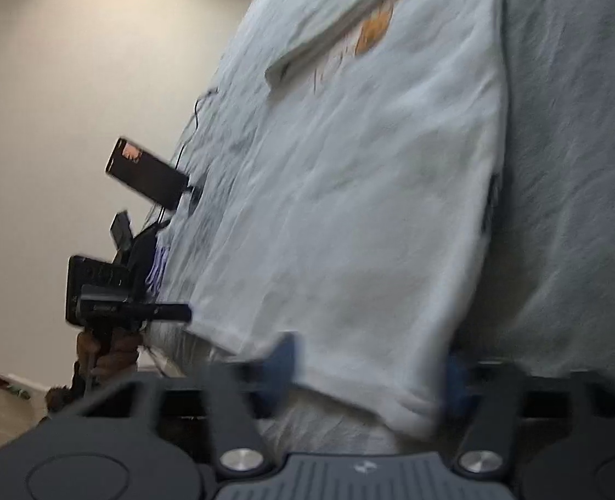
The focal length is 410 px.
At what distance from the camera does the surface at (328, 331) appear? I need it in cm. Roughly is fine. ~23 centimeters.
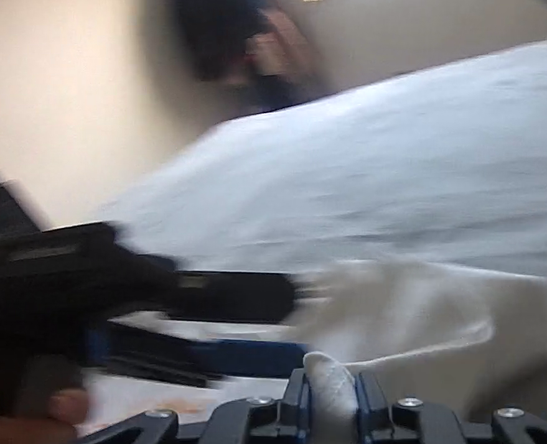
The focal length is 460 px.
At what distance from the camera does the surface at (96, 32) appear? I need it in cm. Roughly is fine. ~217 centimeters.
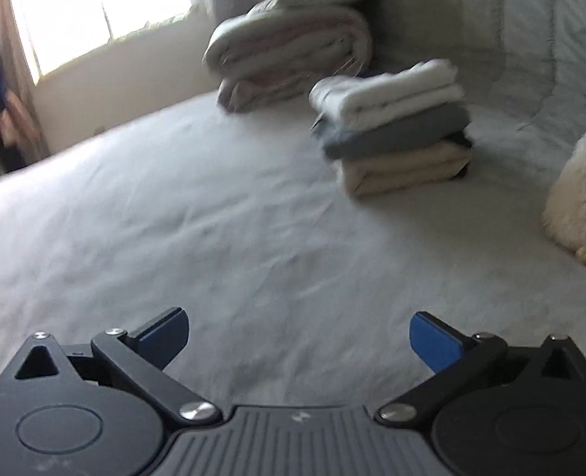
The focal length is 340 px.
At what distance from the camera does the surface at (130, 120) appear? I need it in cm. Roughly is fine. ~219 centimeters.
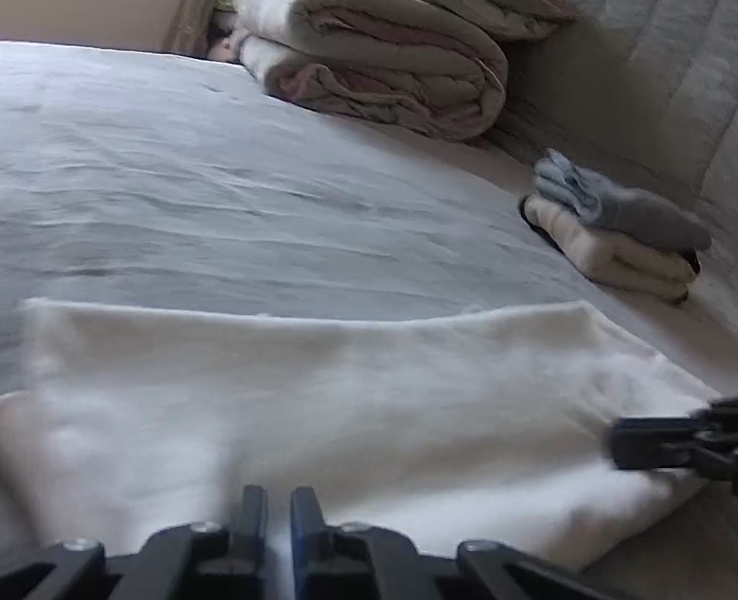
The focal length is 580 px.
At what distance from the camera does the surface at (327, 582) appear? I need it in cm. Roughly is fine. ~10 centimeters.
